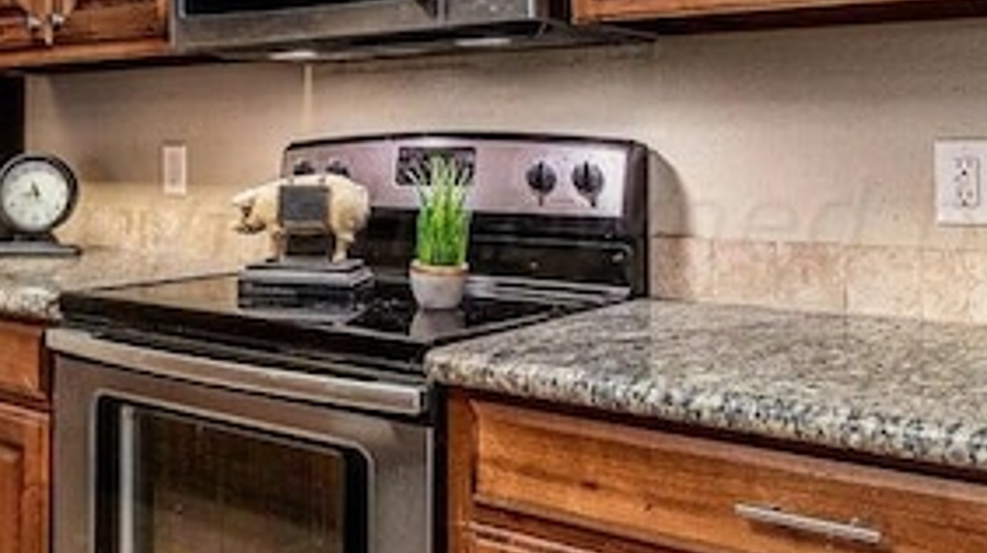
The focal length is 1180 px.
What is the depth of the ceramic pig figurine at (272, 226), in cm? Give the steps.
Edges: (231, 206), (370, 207)
Actual size ≈ 24.1 cm
Size in the image = √((370 - 231)² + (207 - 206)²) = 139 px
Depth = focal length · actual size / size in the image = 1180 · 24.1 / 139 = 204.6 cm
